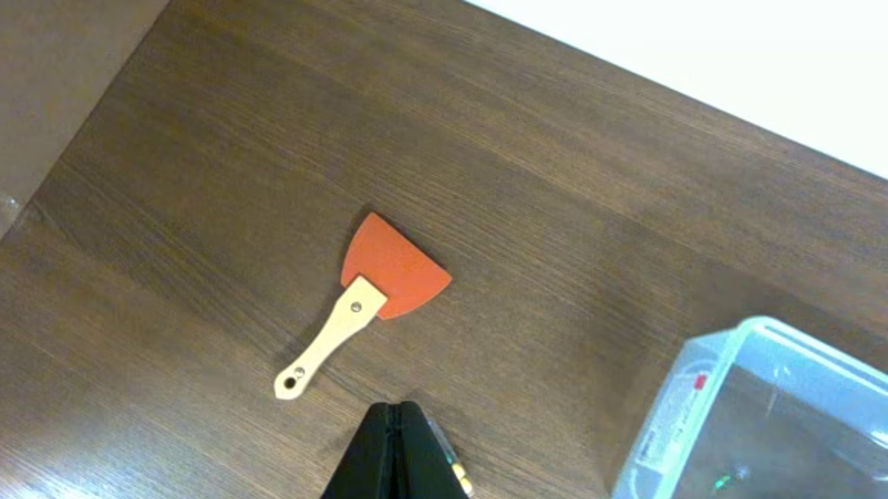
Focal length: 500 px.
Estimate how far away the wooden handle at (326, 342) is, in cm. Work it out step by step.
Real size ≈ 12.8 cm
Endpoints: (281, 398), (374, 286)
Apparent size = √((374 - 281)² + (398 - 286)²) = 146 px
Distance = focal length · real size / apparent size = 500 · 12.8 / 146 = 43.8 cm
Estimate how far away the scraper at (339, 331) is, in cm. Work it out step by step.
Real size ≈ 17.9 cm
Endpoints: (284, 398), (412, 244)
Apparent size = √((412 - 284)² + (398 - 244)²) = 200 px
Distance = focal length · real size / apparent size = 500 · 17.9 / 200 = 44.8 cm
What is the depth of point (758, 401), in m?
0.43
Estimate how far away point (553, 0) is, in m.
0.49
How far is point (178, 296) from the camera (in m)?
0.48
